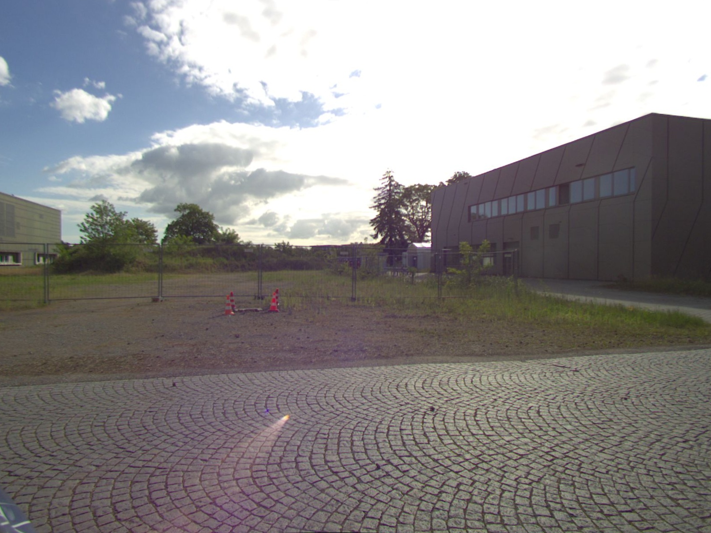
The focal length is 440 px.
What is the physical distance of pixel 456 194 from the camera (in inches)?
1955

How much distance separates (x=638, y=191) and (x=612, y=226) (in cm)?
277

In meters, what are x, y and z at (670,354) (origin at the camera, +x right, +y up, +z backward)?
(5.28, -1.44, -7.68)

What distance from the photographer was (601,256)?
30.6m

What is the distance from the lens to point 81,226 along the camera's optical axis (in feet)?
156

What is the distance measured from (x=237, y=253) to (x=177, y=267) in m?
15.7

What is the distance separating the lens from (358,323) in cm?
1082

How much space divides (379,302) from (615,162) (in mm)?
22898

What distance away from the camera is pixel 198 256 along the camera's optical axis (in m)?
56.8

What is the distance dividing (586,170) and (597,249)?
5527 mm

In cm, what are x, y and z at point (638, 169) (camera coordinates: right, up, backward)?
(1723, 576, -2781)

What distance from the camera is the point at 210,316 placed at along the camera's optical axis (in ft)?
38.8

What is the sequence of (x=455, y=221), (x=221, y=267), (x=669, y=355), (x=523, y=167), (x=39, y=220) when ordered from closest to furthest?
(x=669, y=355) → (x=523, y=167) → (x=455, y=221) → (x=221, y=267) → (x=39, y=220)

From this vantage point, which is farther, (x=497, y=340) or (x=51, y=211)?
(x=51, y=211)

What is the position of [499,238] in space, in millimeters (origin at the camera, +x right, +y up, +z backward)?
(13355, 2494, -41777)

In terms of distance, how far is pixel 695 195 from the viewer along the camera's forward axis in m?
28.1

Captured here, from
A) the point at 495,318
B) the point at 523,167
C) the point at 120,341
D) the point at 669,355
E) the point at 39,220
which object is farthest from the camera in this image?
the point at 39,220

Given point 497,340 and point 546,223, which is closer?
point 497,340

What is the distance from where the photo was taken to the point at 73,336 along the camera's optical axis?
28.2 ft

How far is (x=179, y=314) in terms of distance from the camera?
12.1m

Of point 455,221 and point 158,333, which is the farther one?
point 455,221

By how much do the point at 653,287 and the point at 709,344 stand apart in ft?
53.4

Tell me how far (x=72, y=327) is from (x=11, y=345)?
2.30 metres
